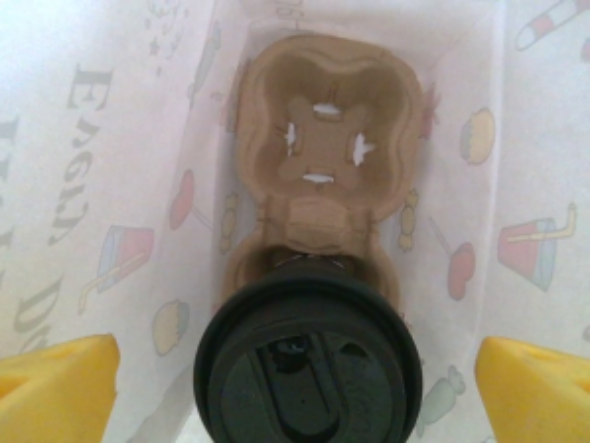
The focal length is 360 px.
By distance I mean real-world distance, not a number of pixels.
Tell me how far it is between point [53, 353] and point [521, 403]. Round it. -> 4 in.
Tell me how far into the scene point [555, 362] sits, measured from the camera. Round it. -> 3 in.
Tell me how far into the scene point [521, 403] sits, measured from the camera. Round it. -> 3 in.
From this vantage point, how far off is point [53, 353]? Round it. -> 3 in.
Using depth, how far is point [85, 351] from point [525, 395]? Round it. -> 4 in.
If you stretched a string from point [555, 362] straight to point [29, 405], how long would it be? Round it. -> 4 in.
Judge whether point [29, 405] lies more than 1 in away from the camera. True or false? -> True.
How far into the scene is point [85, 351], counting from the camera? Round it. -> 3 in.
